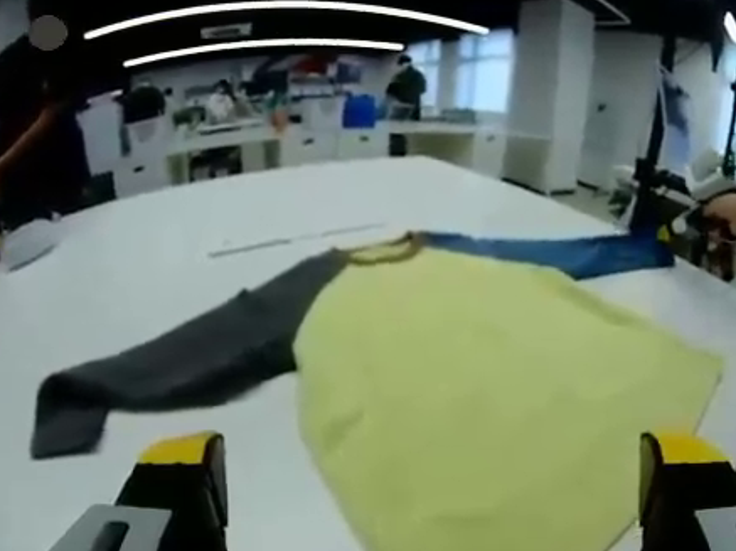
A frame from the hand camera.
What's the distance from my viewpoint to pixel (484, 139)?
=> Its depth is about 284.1 cm.
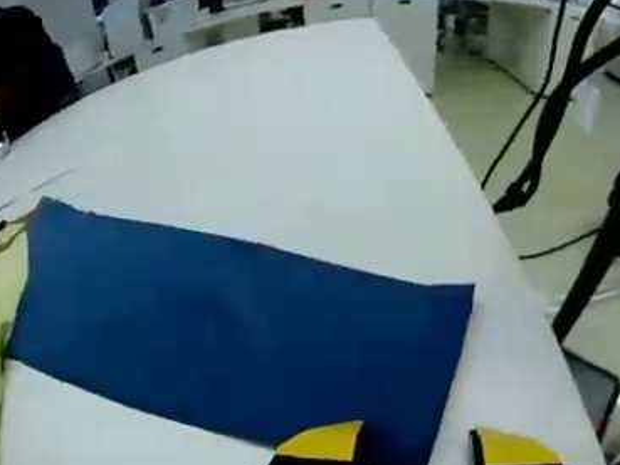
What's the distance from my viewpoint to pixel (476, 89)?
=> Its depth is about 204.9 cm.
